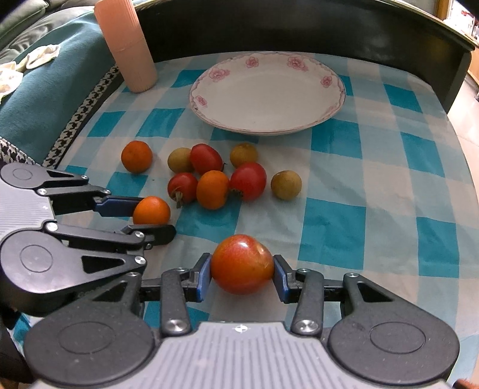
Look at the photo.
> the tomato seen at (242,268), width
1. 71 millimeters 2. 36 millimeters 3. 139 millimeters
2
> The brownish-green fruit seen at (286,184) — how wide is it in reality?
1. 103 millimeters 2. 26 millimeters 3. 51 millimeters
2
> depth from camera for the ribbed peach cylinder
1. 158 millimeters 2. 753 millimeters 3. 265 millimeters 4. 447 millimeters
3
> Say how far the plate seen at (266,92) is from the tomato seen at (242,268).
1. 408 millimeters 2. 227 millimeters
2
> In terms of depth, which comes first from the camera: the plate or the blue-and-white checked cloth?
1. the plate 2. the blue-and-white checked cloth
2
